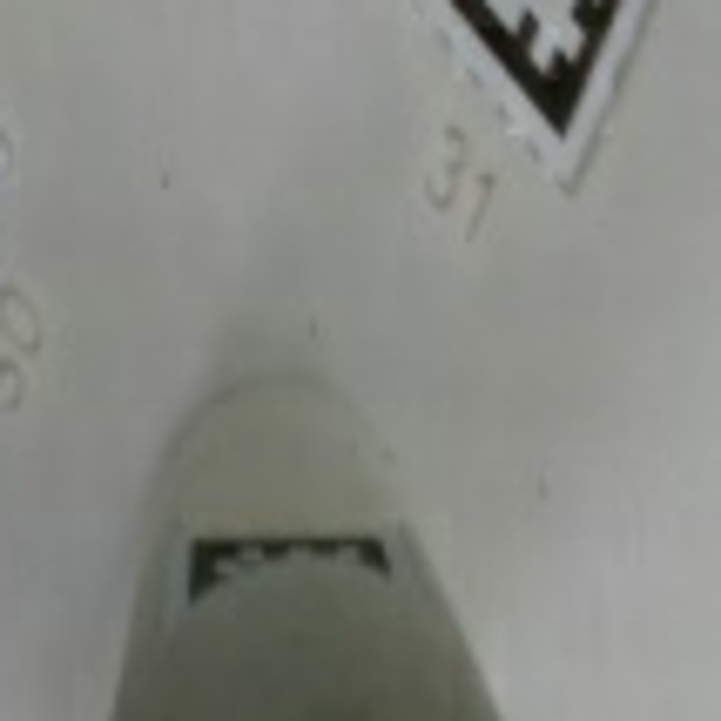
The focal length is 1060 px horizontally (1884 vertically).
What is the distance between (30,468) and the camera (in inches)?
5.53

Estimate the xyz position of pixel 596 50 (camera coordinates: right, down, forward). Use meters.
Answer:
(0.030, -0.022, 0.143)

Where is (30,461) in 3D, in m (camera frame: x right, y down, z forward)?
(-0.045, 0.008, 0.140)

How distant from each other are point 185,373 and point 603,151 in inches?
2.24

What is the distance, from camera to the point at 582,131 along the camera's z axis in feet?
0.47

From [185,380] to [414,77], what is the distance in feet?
0.12

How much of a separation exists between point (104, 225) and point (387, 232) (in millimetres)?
37

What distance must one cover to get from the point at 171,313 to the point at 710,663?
78mm

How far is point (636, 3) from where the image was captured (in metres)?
0.14

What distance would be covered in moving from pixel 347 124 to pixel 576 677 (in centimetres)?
5.3

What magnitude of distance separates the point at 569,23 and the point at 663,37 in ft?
0.04

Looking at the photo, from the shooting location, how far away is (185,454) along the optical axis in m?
0.14

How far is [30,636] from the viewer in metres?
0.14

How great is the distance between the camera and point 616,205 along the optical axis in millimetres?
145

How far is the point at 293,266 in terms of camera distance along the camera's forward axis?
14.2cm

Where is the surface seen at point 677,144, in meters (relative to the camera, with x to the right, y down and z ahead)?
(0.040, -0.015, 0.145)

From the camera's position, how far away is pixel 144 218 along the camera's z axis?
13.9 centimetres

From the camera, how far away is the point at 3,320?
0.454 ft
